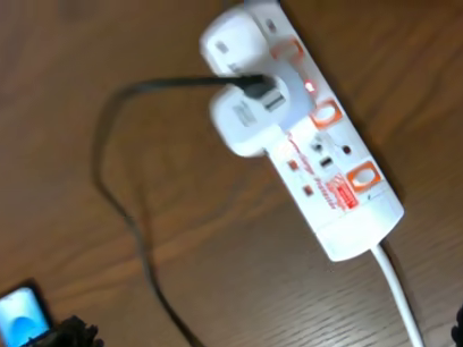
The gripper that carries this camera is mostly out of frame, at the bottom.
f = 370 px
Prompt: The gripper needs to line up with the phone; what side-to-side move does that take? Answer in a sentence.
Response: The lateral move that lines the hand up with the phone is 26.8 cm left.

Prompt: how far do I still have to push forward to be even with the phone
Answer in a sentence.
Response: The fingertips would draw even with the phone after a forward move of 24.4 cm.

